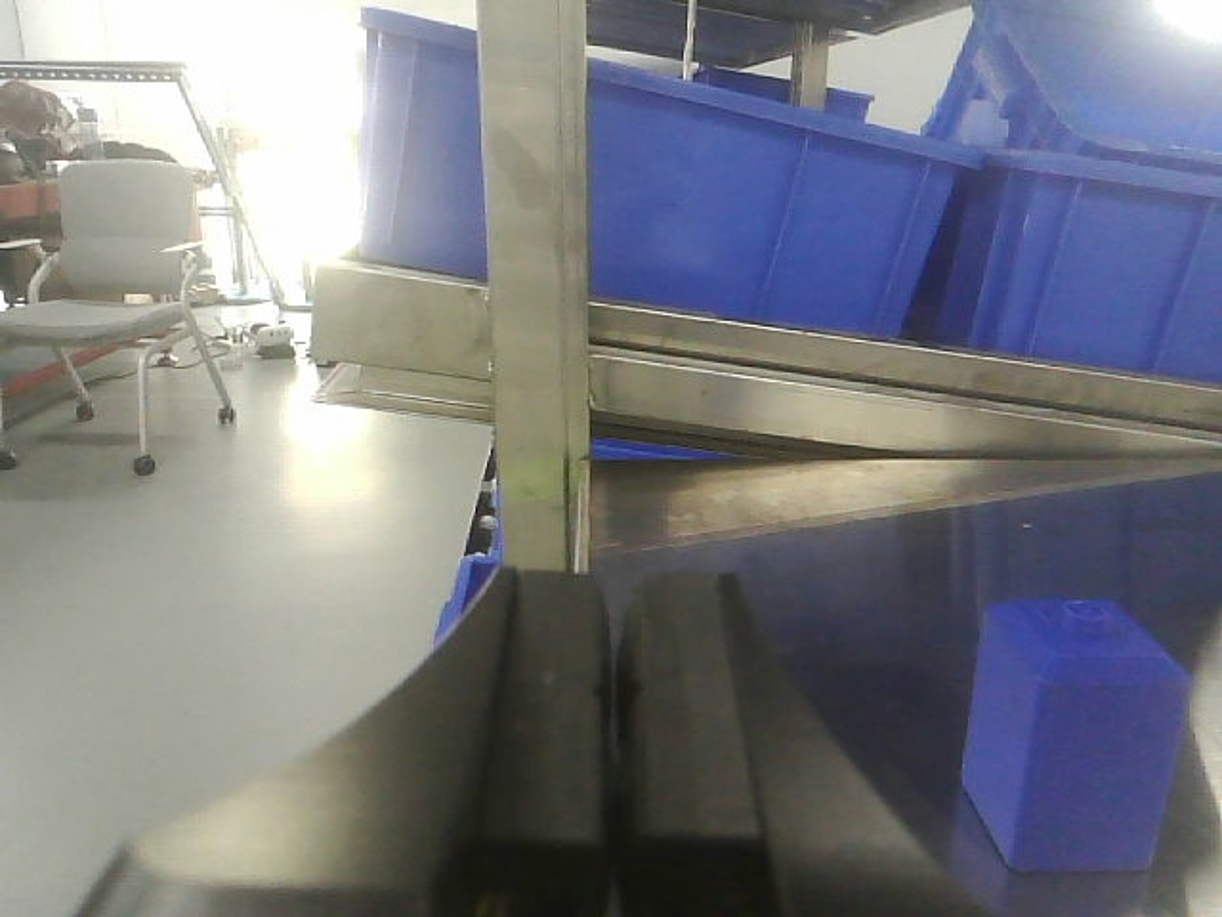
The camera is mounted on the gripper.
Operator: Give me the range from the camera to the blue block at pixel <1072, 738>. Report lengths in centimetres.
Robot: about 27.6 cm
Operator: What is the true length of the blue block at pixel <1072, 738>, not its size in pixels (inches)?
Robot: about 3.2 in
